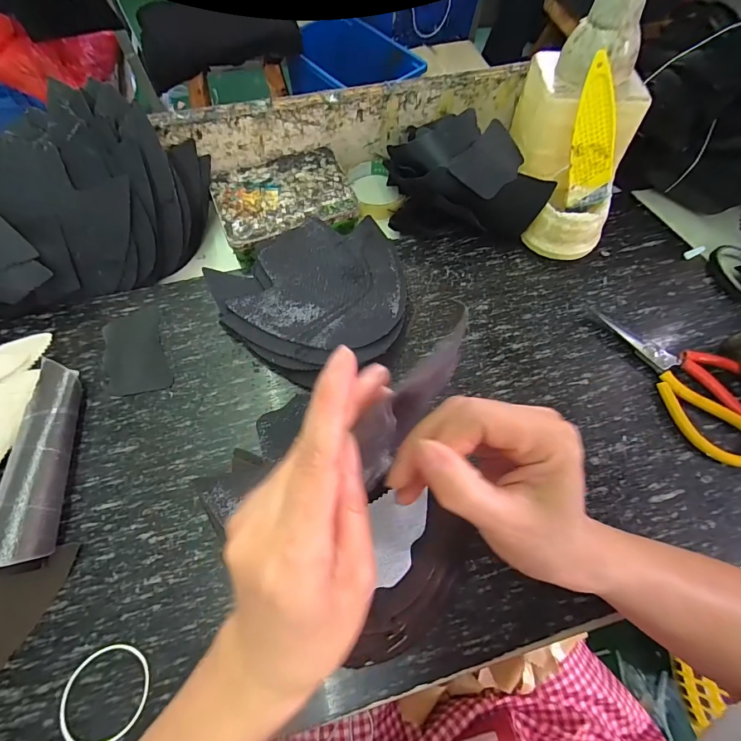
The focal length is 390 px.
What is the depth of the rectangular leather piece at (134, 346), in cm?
37.5
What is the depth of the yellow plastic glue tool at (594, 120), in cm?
36.8
